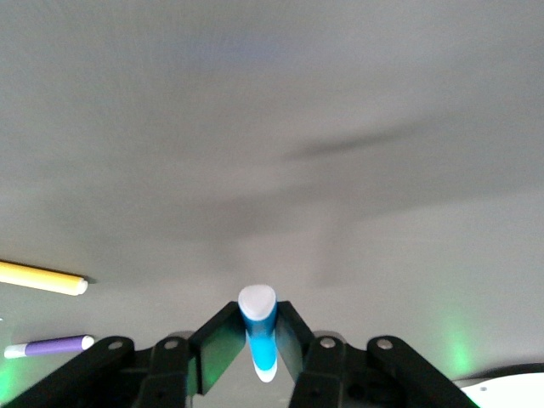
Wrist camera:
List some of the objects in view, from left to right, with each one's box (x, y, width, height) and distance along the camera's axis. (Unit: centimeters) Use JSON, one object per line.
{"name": "yellow marker", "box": [0, 262, 88, 34], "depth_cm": 26.9}
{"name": "purple marker", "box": [4, 335, 90, 24], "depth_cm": 37.7}

